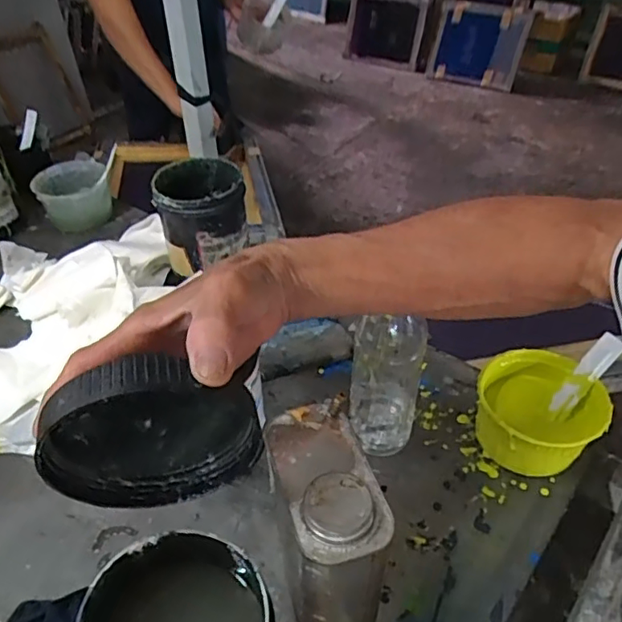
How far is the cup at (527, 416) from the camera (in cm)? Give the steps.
Edges: (476, 412), (613, 412)
Actual size ≈ 13.2 cm
Size in pixels = 613 - 476 = 137 px
Focal length ≈ 560 px
Distance from the camera = focal length * actual size / size in pixels = 560 * 13.2 / 137 = 54.0 cm
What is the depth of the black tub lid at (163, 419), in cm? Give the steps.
Edges: (36, 432), (262, 432)
Actual size ≈ 11.6 cm
Size in pixels = 262 - 36 = 226 px
Distance from the camera = focal length * actual size / size in pixels = 560 * 11.6 / 226 = 28.7 cm
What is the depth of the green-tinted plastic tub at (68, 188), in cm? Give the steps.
Edges: (116, 144), (60, 230)
Actual size ≈ 15.9 cm
Size in pixels = sqrt((116 - 60)^2 + (230 - 144)^2) = 103 px
Distance from the camera = focal length * actual size / size in pixels = 560 * 15.9 / 103 = 86.4 cm
